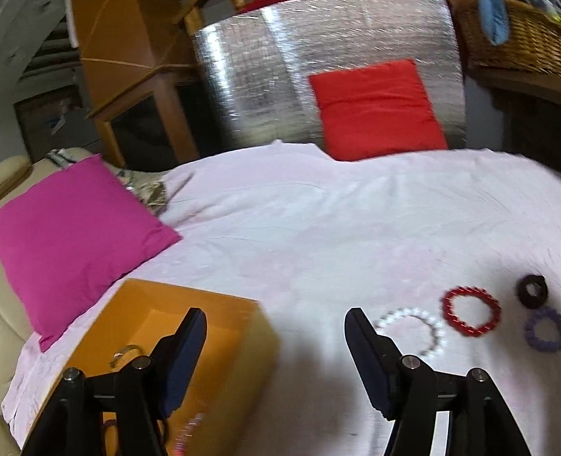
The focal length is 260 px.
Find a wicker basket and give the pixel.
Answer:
[523, 40]

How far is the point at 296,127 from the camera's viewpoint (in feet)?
3.15

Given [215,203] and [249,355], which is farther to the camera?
[215,203]

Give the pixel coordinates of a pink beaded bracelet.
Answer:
(179, 453)

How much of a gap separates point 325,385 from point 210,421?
10.0 centimetres

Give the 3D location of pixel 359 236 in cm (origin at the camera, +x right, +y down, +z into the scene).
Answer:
(10.9, 1.0, 33.9)

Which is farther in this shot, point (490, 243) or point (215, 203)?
point (215, 203)

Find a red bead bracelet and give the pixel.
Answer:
(470, 309)

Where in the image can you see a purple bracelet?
(544, 331)

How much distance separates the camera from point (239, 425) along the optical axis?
0.493ft

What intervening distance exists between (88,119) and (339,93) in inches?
40.18

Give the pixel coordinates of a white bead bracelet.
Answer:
[411, 331]

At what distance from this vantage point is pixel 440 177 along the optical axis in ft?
1.42

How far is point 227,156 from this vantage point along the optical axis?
0.67 meters

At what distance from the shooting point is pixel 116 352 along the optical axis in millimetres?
241

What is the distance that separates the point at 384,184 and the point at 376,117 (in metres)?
0.38

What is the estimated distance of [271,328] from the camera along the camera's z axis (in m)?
0.21

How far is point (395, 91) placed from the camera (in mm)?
704

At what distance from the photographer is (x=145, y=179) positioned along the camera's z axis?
0.77 m

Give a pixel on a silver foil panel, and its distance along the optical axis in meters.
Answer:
(266,78), 0.864 meters

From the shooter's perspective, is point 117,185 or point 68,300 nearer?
point 68,300

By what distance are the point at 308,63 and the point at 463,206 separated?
30.28 inches

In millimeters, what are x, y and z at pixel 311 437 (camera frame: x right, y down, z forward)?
(25, 155, 141)
